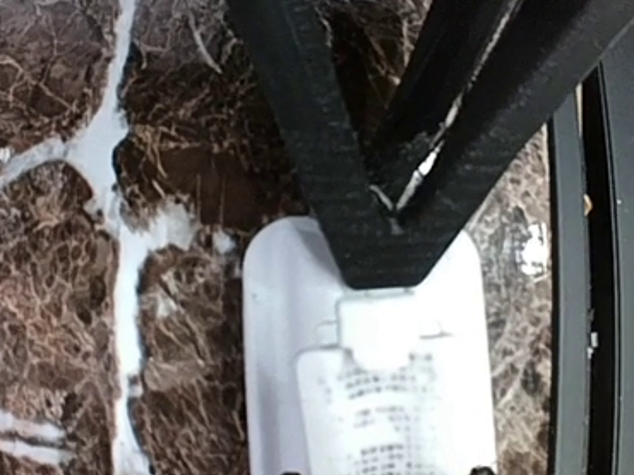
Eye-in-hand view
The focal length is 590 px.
The estimated depth of pixel column 208, row 131 from the camera is 134 mm.
Depth comparison of pixel column 538, row 179 and pixel column 12, row 290: the farther is pixel column 538, row 179.
The range from the camera to pixel column 86, row 201 is 127 mm.
